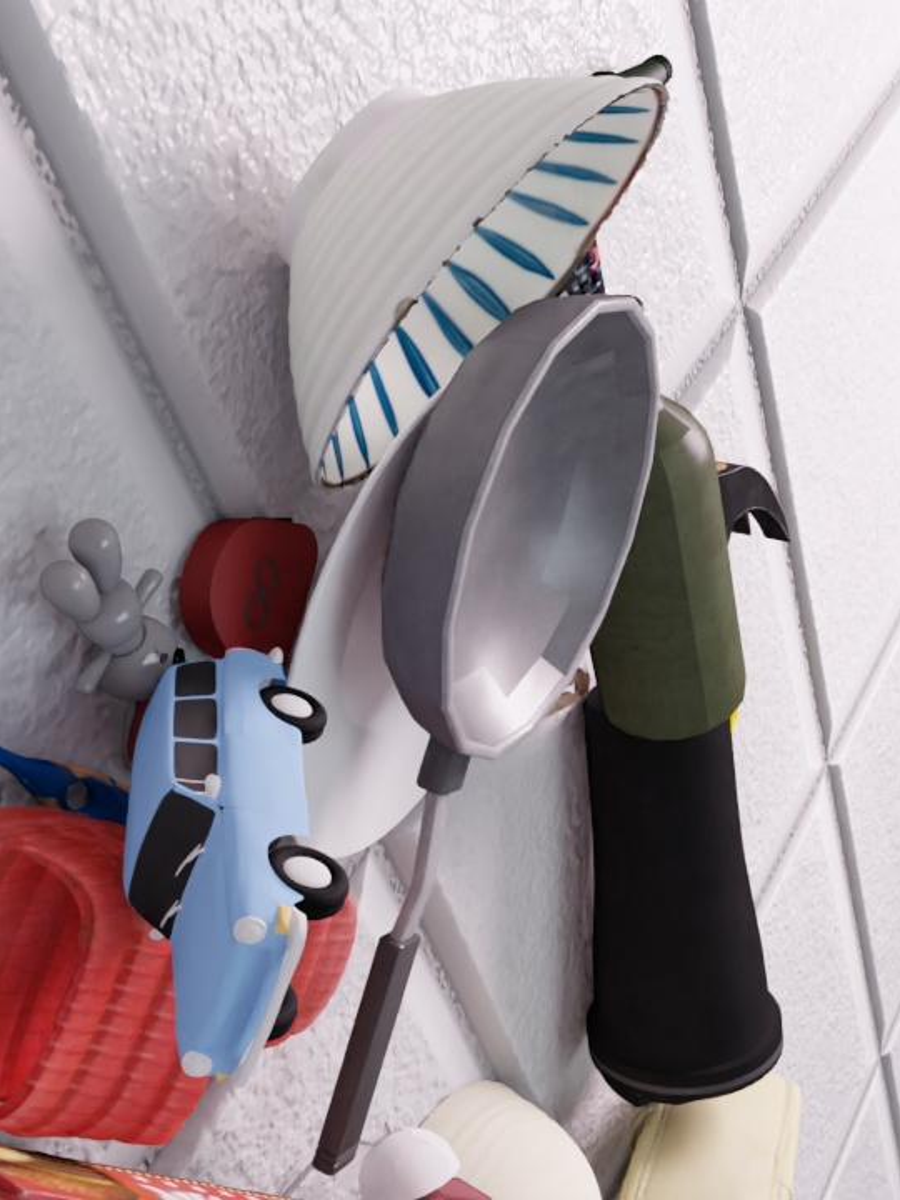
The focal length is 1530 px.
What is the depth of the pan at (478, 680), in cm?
58.6
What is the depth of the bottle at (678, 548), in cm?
69.1
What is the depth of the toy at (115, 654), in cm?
49.6
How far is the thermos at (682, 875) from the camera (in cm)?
80.6
